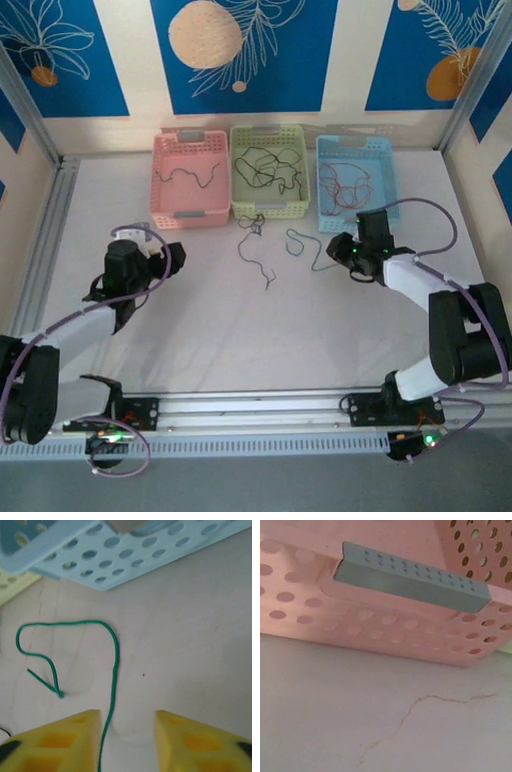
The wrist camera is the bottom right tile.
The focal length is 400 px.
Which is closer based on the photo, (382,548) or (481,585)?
(481,585)

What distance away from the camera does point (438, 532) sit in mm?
364

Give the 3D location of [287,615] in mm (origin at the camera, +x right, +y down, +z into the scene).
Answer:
(-52, -15, 211)

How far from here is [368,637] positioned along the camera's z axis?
0.779ft

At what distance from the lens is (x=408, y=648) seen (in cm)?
25.3

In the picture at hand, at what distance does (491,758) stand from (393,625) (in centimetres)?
10.9

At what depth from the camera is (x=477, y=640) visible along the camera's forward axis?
25.4 cm

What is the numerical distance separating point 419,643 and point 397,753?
0.228 ft

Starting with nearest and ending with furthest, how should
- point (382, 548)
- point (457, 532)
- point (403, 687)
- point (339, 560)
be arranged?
point (339, 560) → point (403, 687) → point (382, 548) → point (457, 532)

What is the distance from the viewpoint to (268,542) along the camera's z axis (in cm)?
16.3

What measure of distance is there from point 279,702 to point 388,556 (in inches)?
3.71

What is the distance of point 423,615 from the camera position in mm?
223

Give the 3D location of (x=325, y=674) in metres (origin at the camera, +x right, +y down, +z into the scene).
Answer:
(-0.035, 0.017, 0.232)

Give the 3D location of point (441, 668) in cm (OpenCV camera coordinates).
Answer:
(3.8, 1.6, 27.8)

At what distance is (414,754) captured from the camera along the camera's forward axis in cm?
22.9

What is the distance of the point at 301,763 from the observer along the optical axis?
195 millimetres

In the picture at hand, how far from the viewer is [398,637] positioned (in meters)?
0.243

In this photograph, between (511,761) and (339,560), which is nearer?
(339,560)

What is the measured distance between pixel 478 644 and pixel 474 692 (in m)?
0.040

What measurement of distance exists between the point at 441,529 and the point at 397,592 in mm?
195

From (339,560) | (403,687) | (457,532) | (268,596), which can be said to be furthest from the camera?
(457,532)

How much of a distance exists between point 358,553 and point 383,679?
0.323 ft

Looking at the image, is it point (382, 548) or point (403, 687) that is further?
point (382, 548)
